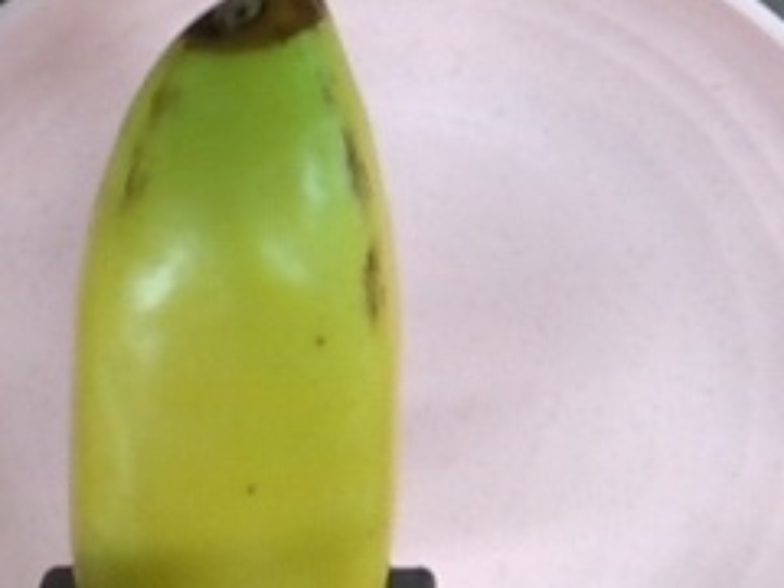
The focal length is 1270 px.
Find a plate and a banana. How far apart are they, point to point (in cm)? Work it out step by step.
Plate: at (681, 334), depth ≈ 22.1 cm
Banana: at (236, 341), depth ≈ 12.3 cm
Difference in the image plane ≈ 7.2 cm
Depth difference = 22.1 - 12.3 = 9.8 cm
Distance = √(difference in the image plane² + depth difference²) = √(7.2² + 9.8²) = 12.2 cm
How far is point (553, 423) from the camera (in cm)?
22.7
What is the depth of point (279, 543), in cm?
12.8
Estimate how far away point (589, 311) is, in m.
0.221
